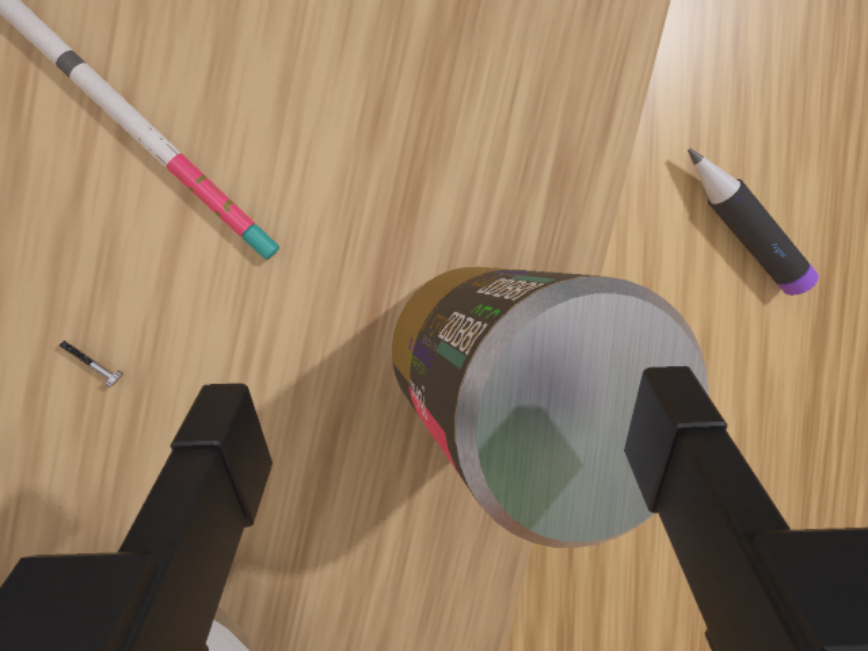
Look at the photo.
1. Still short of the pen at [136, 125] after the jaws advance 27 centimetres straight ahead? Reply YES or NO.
NO
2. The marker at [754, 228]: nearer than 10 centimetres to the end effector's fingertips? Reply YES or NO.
NO
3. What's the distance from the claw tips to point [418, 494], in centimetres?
14.2 centimetres
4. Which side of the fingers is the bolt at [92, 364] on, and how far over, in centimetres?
left: 13.3 centimetres
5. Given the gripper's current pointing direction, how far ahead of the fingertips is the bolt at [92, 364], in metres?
0.074 metres
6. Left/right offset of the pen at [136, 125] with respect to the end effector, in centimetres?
left: 11.0 centimetres
